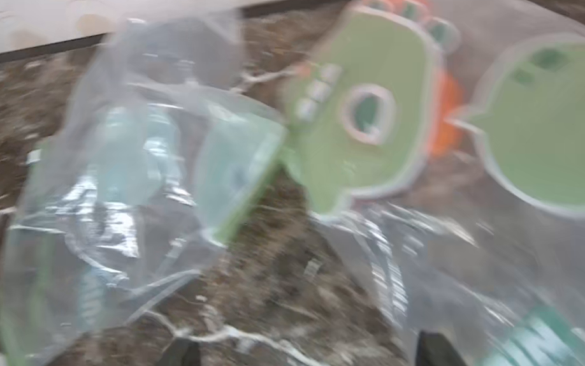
Give me the range from the camera to pixel (36, 10).
Roughly 55.3 centimetres.
What depth would a depth sensor at the camera report for pixel (61, 267)?
Roughly 38.1 centimetres.
is pixel (218, 285) behind pixel (246, 53) depth-wise
Write 1 for yes and 0 for no.
0
Which one is closer up, pixel (345, 49) or pixel (44, 178)?
Pixel (345, 49).
How far would I have to move to get from pixel (275, 85) to pixel (44, 178) in a straight line?
Roughly 22.7 centimetres.
If I'm looking through this camera, how far away is pixel (275, 85)?
Roughly 43.7 centimetres.
